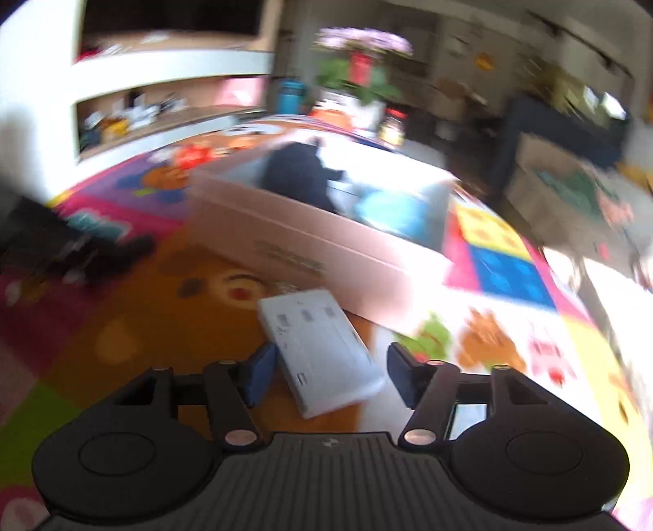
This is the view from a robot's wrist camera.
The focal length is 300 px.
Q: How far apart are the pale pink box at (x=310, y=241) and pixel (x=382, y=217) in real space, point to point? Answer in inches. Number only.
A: 3.3
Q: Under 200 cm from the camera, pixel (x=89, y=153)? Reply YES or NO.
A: YES
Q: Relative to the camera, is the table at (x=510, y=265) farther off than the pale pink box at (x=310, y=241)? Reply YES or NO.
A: YES
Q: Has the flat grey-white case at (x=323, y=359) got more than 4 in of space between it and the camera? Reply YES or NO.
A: YES
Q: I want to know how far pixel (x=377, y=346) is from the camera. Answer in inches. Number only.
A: 7.7
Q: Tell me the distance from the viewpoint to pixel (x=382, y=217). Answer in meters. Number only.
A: 0.254
